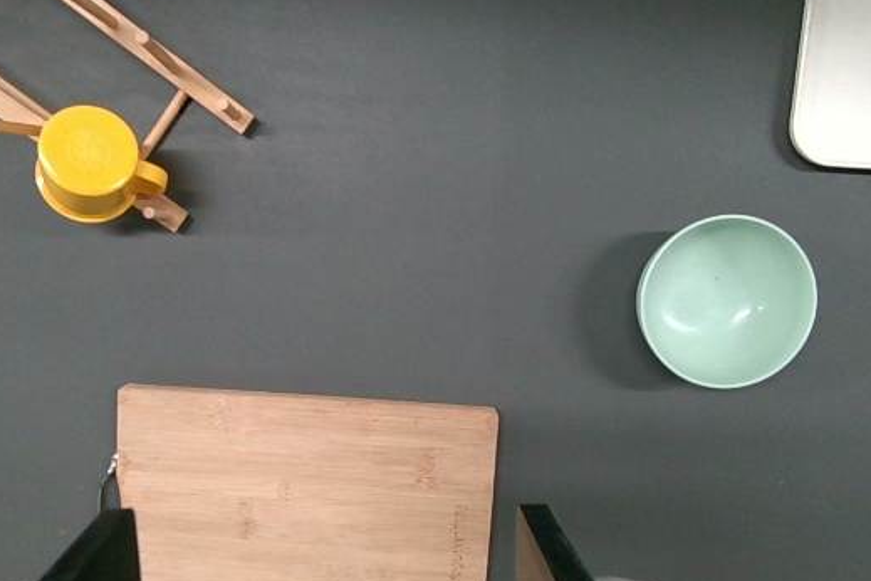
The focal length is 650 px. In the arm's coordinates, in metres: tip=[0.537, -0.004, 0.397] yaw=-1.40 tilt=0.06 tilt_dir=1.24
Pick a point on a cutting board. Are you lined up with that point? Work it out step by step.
Cutting board: at (316, 526)
Spot straight below the gripper: (384, 347)
Error right in the picture ≈ -0.062 m
Error up in the picture ≈ -0.156 m
Picture right, in the arm's axes = (cos(yaw), sin(yaw)) = (cos(-1.40), sin(-1.40)) = (0.170, -0.985)
Picture up, in the arm's axes = (-sin(yaw), cos(yaw)) = (0.985, 0.170)
Move = error right · picture right + error up · picture up = -0.062 · (0.170, -0.985) + (-0.156) · (0.985, 0.170) = (-0.164, 0.035) m
Goal = tip + move = (0.537, -0.004) + (-0.164, 0.035) = (0.373, 0.031) m
Distance to move = √((-0.164)² + 0.035²) = 0.168 m
Lined up (within 0.02 m)? 0.168 ≥ 0.02, so no
